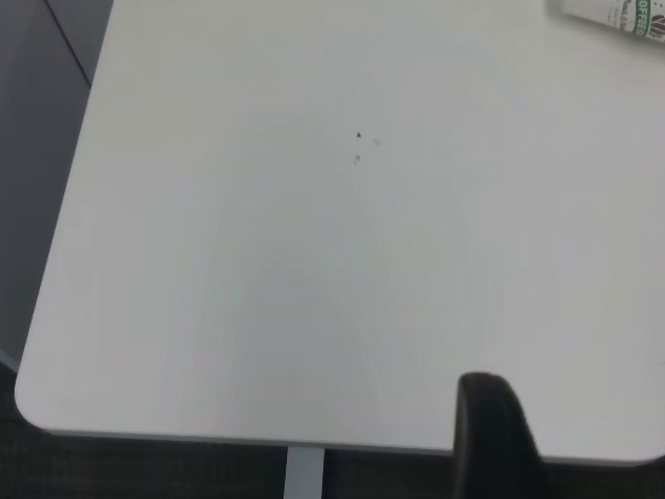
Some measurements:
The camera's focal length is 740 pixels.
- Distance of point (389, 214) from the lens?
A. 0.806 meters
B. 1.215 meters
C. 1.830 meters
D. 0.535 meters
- D. 0.535 meters
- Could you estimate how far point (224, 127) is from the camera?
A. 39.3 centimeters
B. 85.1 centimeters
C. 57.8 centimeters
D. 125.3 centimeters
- C. 57.8 centimeters
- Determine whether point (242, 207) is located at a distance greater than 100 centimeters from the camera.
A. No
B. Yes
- A. No
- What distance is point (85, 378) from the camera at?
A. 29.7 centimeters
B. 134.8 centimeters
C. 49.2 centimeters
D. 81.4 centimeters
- C. 49.2 centimeters
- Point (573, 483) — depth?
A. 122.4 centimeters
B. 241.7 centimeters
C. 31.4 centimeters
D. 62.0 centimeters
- A. 122.4 centimeters
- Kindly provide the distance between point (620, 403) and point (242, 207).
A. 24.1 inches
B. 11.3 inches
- B. 11.3 inches
